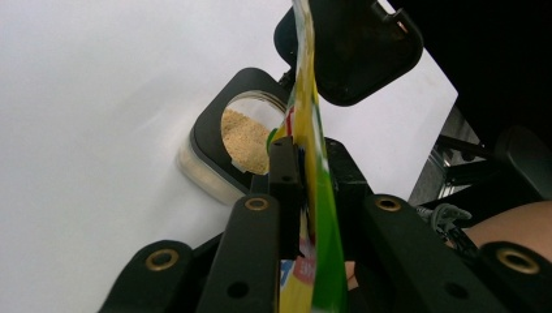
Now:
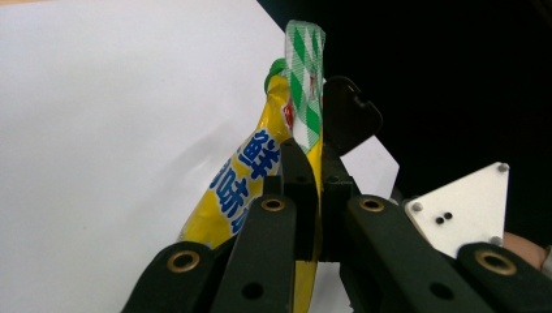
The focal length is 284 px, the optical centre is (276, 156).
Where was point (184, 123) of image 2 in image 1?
[127, 57]
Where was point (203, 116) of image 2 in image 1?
[158, 44]
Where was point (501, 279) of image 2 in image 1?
on the gripper
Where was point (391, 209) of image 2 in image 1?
on the gripper
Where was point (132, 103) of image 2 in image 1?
[39, 32]
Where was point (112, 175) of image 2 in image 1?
[15, 145]
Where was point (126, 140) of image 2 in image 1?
[34, 91]
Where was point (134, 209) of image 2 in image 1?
[52, 190]
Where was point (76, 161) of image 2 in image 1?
out of view
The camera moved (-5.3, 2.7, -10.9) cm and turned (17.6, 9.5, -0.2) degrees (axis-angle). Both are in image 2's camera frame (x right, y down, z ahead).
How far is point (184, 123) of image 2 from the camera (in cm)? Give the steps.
In image 1: (127, 57)
Lens distortion: small
With the camera's turn undone = (127, 57) rotated by (-17.6, -9.5, 0.2) degrees = (72, 142)
Shift in x = 72 - 184 = -112 px
Pixels from centre = 72 - 276 = -204 px
Depth = (focal length * move right - pixels from centre * move ahead) / shift = (284 * (-5.3) - (-204) * (-10.9)) / (-112) = (-1505.2 - 2223.6) / (-112) = -3728.8 / (-112) = 33.3 cm
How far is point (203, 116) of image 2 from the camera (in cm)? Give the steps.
In image 1: (158, 44)
Lens distortion: small
With the camera's turn undone = (158, 44) rotated by (-17.6, -9.5, 0.2) degrees = (109, 131)
Shift in x = 109 - 203 = -94 px
Pixels from centre = 109 - 276 = -167 px
Depth = (focal length * move right - pixels from centre * move ahead) / shift = (284 * (-5.3) - (-167) * (-10.9)) / (-94) = (-1505.2 - 1820.3) / (-94) = -3325.5 / (-94) = 35.4 cm
